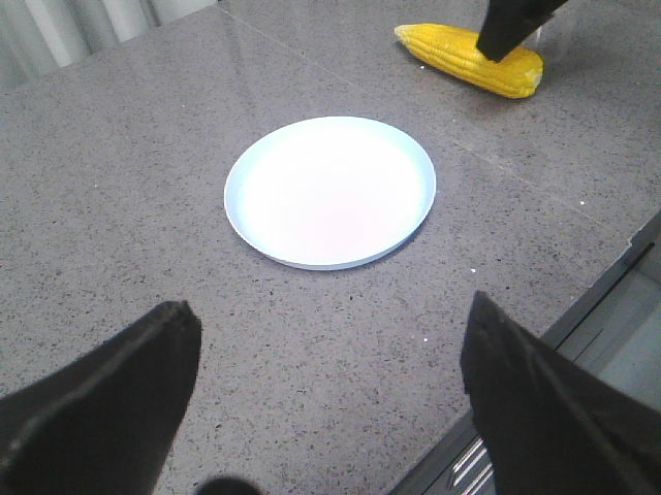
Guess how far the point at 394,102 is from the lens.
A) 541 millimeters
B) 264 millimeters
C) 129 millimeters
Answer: A
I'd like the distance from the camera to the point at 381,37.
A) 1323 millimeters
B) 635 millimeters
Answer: B
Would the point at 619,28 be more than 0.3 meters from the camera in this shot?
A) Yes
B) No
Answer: A
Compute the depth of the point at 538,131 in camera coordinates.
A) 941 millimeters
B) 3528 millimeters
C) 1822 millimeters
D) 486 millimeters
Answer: D
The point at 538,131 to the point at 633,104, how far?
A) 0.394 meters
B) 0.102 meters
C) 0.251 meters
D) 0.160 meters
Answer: B
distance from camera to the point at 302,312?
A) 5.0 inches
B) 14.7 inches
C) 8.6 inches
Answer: B
